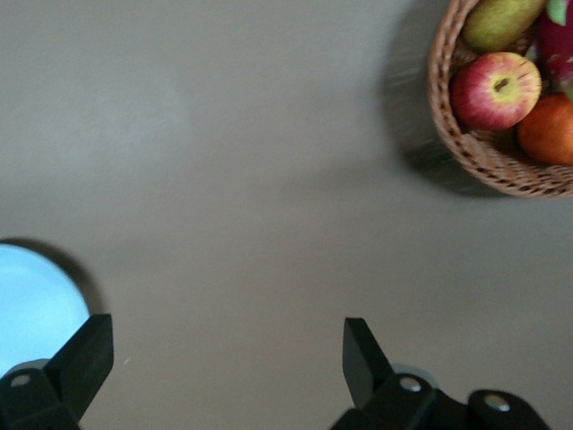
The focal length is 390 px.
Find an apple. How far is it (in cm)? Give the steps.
Location: (496, 87)
Edges: (496, 52), (496, 129)
Size in the image = 129 - 52 = 77 px
True size ≈ 6.8 cm
Depth = focal length × true size / size in the image = 390 × 6.8 / 77 = 34.4 cm
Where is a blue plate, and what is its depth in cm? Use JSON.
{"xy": [3, 307], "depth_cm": 47.3}
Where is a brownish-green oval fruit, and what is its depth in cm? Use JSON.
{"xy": [509, 8], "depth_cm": 33.6}
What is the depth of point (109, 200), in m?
0.449
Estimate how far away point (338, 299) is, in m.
0.469
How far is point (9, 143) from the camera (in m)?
0.438
